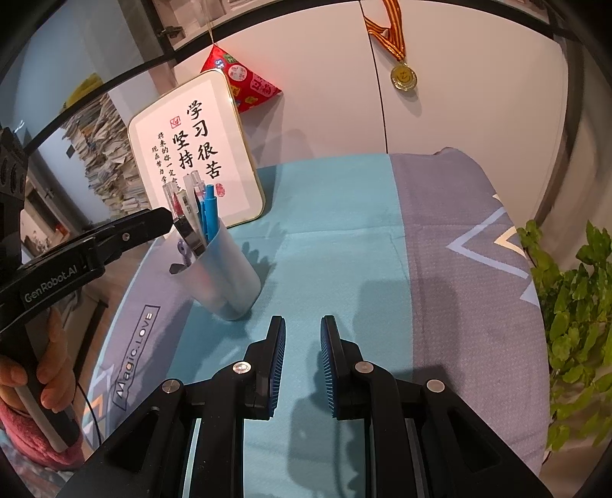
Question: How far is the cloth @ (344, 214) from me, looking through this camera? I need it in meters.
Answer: approx. 0.296 meters

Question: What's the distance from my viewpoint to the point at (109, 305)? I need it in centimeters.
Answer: approx. 115.3 centimeters

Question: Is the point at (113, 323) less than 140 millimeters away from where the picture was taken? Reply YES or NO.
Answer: NO

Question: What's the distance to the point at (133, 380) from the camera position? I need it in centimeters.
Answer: approx. 21.7 centimeters

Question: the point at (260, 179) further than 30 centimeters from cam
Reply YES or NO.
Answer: YES

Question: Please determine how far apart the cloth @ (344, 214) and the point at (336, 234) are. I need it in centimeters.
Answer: approx. 3.6 centimeters

